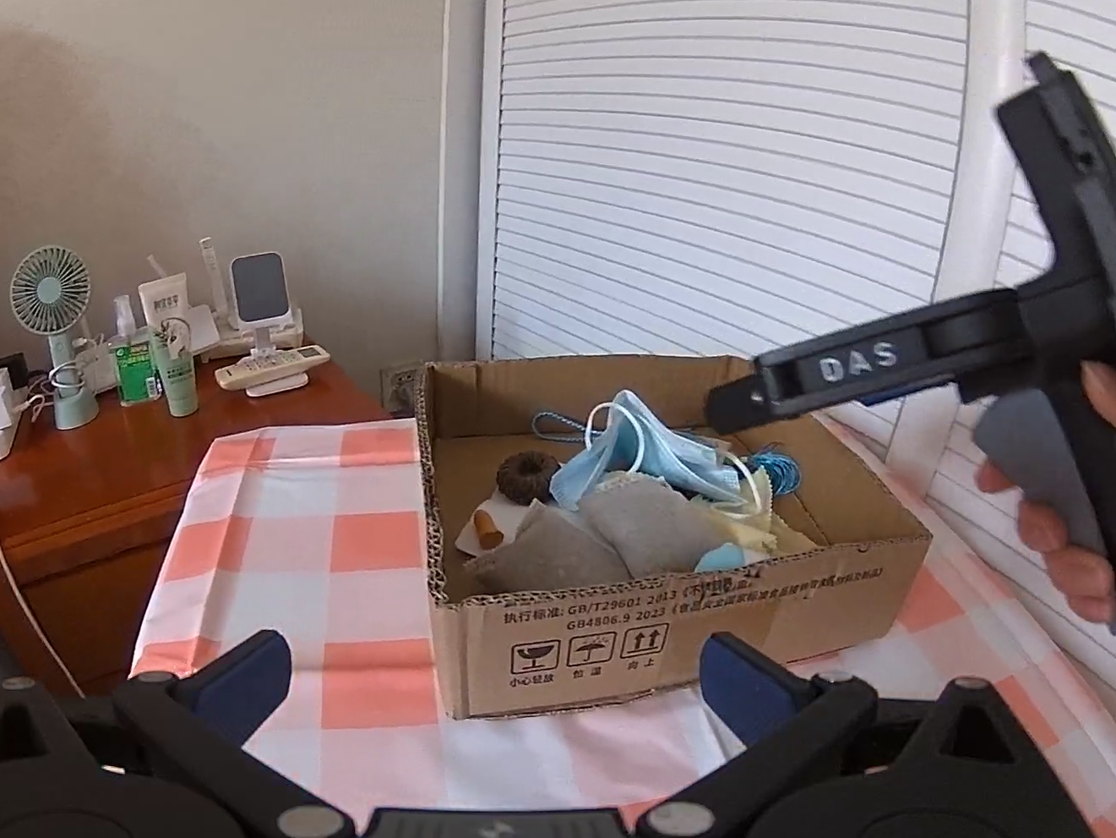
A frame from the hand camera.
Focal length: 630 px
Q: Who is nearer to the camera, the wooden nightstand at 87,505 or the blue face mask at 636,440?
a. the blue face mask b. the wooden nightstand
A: a
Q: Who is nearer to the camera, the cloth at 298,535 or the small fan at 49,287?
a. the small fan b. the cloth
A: b
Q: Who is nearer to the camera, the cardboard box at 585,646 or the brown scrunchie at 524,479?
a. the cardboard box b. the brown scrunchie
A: a
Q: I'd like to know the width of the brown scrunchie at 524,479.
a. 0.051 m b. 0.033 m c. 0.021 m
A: b
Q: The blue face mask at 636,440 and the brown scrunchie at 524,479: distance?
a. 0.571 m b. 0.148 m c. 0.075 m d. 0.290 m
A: c
